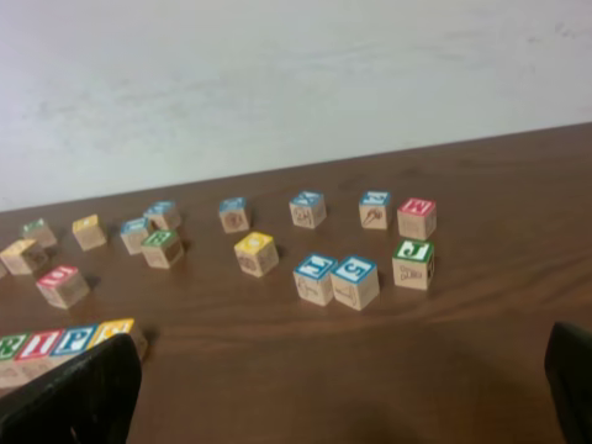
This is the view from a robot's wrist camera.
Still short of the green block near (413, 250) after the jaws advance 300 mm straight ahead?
No.

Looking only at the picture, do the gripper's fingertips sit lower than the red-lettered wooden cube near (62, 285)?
Yes.

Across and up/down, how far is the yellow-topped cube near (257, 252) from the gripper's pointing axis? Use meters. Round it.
left: 0.08, down: 0.12

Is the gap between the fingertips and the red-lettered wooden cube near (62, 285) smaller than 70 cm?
Yes.

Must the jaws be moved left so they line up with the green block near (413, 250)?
No.

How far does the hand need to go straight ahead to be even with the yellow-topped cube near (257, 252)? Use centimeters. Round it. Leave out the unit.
26

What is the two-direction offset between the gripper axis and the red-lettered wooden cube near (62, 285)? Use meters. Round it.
left: 0.27, down: 0.15

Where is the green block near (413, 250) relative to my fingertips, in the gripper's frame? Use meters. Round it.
right: 0.07, down: 0.10, forward: 0.23

